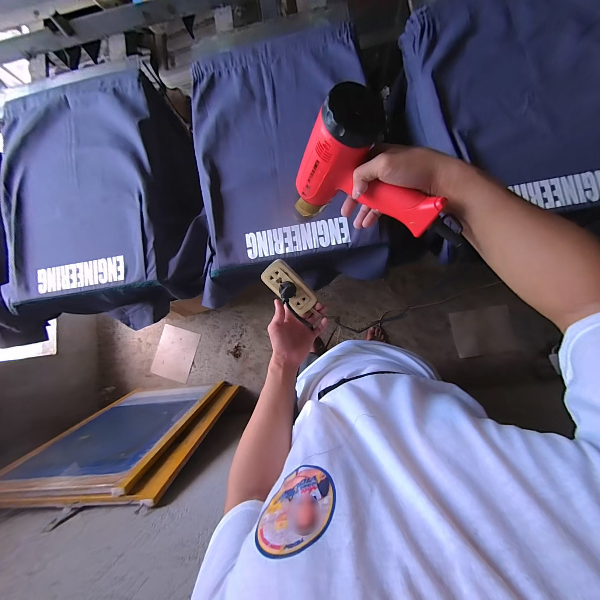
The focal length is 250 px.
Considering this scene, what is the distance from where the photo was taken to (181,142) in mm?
728

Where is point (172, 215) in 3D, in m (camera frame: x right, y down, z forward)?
(-0.334, -0.223, 0.664)

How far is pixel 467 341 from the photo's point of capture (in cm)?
134.9

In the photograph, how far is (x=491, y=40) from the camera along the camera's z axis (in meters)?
0.558

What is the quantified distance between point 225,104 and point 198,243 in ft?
1.146

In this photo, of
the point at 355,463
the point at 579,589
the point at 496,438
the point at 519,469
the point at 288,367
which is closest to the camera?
the point at 579,589

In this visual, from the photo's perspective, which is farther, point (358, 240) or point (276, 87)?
point (276, 87)

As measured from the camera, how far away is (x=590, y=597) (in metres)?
0.121

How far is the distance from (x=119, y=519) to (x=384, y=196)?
38.13 inches

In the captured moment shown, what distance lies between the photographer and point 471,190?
0.288m

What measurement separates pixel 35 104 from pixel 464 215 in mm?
1092

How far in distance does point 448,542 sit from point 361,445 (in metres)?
0.120

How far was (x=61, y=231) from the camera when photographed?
25.23 inches

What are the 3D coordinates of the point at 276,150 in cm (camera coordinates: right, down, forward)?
(-5.5, -35.6, 60.3)

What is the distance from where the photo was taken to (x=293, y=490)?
236 millimetres

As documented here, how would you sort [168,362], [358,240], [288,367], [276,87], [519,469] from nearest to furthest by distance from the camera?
1. [519,469]
2. [288,367]
3. [358,240]
4. [276,87]
5. [168,362]

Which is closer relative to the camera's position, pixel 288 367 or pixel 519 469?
pixel 519 469

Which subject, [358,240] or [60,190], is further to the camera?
[60,190]

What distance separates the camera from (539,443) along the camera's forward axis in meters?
0.199

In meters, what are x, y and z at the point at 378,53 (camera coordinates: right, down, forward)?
(0.339, -1.061, 1.092)

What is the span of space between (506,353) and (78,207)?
5.873 ft

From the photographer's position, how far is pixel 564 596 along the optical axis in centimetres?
12.5

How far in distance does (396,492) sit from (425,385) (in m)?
0.232
